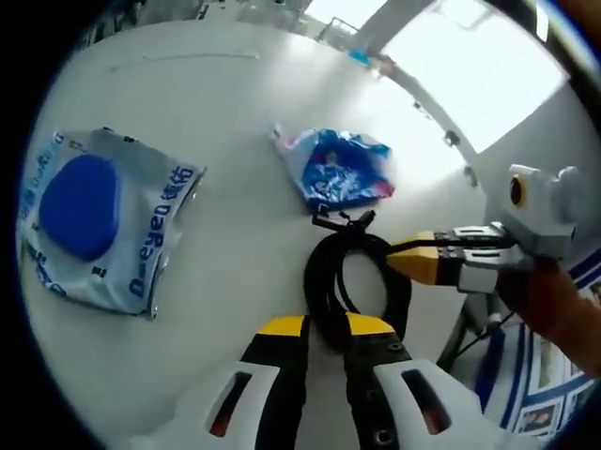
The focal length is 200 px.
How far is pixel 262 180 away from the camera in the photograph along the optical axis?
156 mm

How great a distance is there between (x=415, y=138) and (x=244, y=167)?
522mm

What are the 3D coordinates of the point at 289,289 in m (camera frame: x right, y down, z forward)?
(-0.021, 0.039, 0.130)

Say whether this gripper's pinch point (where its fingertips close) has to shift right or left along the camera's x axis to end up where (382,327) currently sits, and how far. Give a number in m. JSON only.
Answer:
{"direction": "right", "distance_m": 0.031}

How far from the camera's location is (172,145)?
4.80 inches

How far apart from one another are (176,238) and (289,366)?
0.09 metres

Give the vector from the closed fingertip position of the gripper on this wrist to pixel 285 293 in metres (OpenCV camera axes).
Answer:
(-0.020, -0.009, 0.002)

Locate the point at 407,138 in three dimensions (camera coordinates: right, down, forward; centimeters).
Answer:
(21.9, -23.7, 43.1)

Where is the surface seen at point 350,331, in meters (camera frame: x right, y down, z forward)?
(0.013, 0.043, 0.077)

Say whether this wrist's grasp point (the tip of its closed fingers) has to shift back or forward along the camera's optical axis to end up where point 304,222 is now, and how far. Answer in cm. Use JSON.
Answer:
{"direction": "forward", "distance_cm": 3.5}

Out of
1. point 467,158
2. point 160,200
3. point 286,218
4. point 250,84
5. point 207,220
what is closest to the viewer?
point 160,200

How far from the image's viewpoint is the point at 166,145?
119 mm

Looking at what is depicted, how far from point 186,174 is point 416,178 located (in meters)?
0.35

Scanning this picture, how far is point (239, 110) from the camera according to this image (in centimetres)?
17.8

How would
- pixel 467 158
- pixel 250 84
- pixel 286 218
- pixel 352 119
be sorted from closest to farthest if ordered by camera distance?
1. pixel 286 218
2. pixel 250 84
3. pixel 352 119
4. pixel 467 158

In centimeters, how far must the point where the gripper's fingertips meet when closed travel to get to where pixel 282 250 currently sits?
4.7

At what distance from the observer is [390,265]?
0.17 meters

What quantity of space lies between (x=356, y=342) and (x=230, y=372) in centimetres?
5.1

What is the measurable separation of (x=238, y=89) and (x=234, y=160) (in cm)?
13.8

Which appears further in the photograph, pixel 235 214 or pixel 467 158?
pixel 467 158

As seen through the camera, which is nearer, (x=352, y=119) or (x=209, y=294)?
(x=209, y=294)

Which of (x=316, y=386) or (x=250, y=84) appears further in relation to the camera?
(x=250, y=84)

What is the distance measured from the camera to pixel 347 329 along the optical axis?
80mm

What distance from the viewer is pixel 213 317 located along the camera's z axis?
0.10m

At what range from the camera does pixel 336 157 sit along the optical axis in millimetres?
195

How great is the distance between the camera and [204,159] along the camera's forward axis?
13.4cm

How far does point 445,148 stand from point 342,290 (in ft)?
3.19
